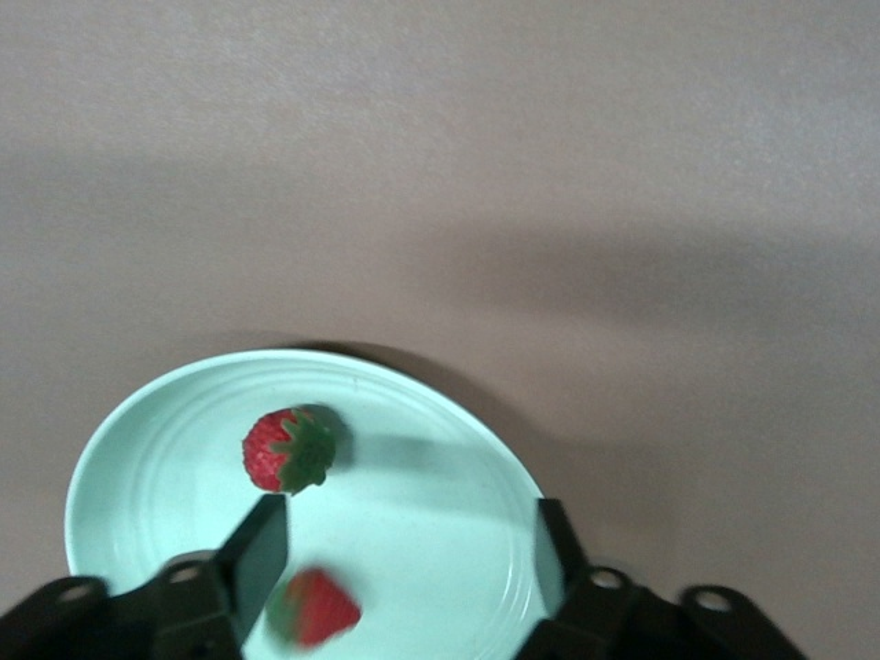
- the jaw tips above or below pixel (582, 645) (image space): above
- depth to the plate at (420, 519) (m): 0.217
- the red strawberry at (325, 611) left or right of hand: left
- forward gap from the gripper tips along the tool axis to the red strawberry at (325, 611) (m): 0.058
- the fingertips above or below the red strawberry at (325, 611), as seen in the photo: above
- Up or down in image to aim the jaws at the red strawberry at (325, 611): down
